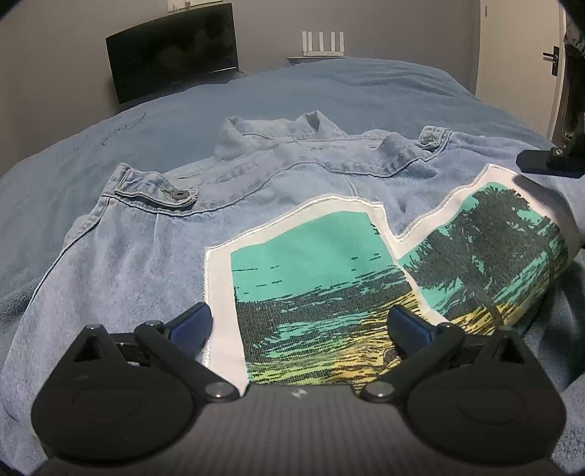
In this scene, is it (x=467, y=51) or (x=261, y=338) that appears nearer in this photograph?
(x=261, y=338)

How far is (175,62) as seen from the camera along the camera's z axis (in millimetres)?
1271

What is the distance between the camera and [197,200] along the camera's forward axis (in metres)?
0.264

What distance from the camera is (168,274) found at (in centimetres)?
20.0

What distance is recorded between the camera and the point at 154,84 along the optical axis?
1317 mm

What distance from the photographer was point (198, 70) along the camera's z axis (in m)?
1.362

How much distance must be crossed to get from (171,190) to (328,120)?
0.248 metres

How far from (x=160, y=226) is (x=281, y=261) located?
0.131 metres

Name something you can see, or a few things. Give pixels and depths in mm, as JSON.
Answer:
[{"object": "blue bedspread", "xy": [329, 91], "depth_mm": 590}]

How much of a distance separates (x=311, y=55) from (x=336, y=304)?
1.889 metres

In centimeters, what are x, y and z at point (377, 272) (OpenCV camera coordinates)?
(5.0, 1.5, 15.5)

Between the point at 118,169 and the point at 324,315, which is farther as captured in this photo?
the point at 118,169

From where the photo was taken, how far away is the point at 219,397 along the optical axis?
5.8 centimetres

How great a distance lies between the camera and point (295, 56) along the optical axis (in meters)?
1.511

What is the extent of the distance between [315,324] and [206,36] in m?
1.790

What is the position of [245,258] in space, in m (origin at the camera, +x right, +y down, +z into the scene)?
(-0.033, 0.008, 0.189)

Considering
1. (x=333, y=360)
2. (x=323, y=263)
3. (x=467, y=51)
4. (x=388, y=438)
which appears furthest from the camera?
(x=467, y=51)

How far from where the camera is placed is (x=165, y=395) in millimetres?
53
